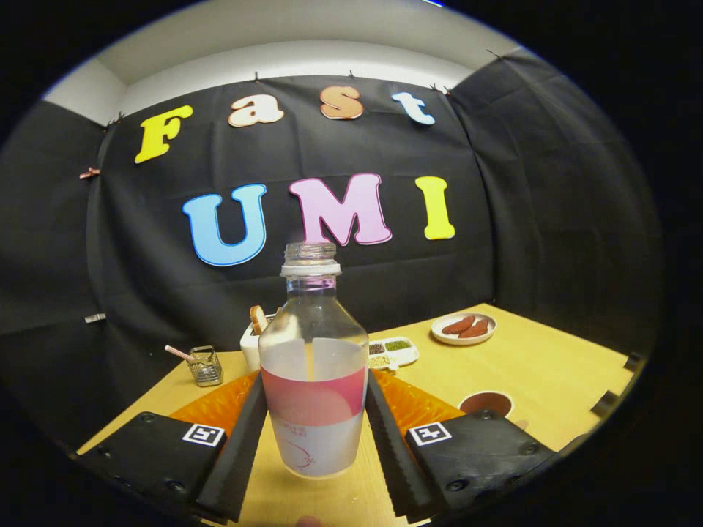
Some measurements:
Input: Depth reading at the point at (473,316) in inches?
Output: 28
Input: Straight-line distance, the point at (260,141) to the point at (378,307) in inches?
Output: 33
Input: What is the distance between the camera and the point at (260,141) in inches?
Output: 29
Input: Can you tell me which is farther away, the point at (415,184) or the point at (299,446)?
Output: point at (415,184)
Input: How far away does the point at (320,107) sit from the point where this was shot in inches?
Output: 32
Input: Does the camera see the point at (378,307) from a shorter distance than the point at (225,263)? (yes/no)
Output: no
